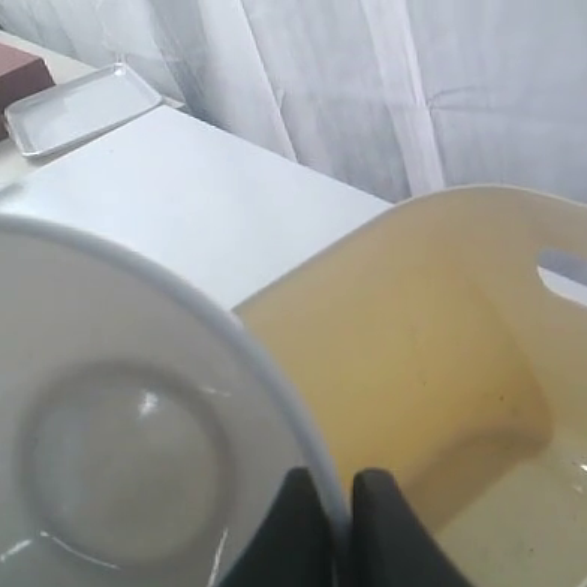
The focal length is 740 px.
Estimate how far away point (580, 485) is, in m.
0.349
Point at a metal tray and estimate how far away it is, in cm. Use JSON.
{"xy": [83, 110], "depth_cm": 96.6}
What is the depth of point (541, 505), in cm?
34.7
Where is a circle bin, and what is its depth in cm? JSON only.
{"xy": [524, 390], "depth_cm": 37.4}
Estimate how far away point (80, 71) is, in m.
1.112
